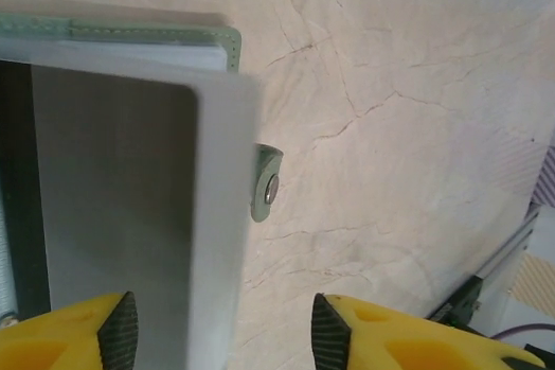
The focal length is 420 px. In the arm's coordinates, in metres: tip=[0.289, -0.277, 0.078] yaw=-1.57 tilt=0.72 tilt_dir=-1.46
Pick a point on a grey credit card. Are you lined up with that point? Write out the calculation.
Grey credit card: pixel (117, 183)
Going straight down, the gripper lands at: (101, 215)
Offset right in the image ≈ -0.008 m, ignoring height (the point only appears right of the landing spot because of the viewpoint)
Offset up in the image ≈ 0.024 m
Image right, in the arm's axes = (cos(yaw), sin(yaw)) = (cos(-1.57), sin(-1.57)) = (0.001, -1.000)
Image up, in the arm's axes = (-sin(yaw), cos(yaw)) = (1.000, 0.001)
Move = offset right · image right + offset up · image up = -0.008 · (0.001, -1.000) + 0.024 · (1.000, 0.001) = (0.024, 0.008) m
Target = tip + move = (0.289, -0.277) + (0.024, 0.008) = (0.313, -0.269) m
Length of the move = √(0.024² + 0.008²) = 0.025 m
Lined up (within 0.02 m)? 0.025 ≥ 0.02, so no
